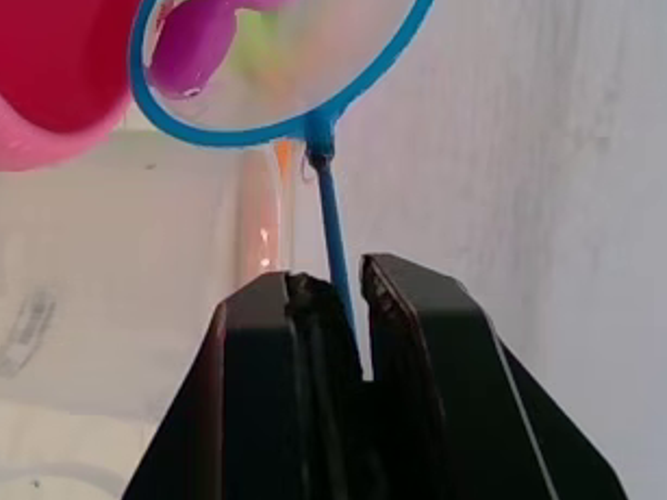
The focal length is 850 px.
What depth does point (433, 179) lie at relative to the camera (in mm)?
664

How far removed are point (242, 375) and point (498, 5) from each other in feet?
2.051

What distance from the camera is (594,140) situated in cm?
65.7

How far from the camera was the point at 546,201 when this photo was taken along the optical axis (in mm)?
664

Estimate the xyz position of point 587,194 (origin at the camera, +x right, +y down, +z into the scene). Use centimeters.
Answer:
(19.3, -4.2, 66.2)

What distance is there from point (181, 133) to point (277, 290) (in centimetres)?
9.7

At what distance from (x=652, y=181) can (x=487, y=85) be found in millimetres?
143

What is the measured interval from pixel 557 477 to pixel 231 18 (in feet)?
0.457

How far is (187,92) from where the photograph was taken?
17.9cm

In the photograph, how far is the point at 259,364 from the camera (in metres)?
0.070

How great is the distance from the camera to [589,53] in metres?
0.651

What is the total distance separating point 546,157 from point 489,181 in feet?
0.153

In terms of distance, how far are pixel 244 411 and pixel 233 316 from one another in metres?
0.013

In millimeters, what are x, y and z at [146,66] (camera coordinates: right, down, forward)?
(-39, -39, 176)

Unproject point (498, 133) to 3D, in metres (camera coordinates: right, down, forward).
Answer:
(0.125, -0.089, 0.659)

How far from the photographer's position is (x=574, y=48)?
65.1cm

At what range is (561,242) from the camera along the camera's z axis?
2.185 ft

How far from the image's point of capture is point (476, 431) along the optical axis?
0.210ft
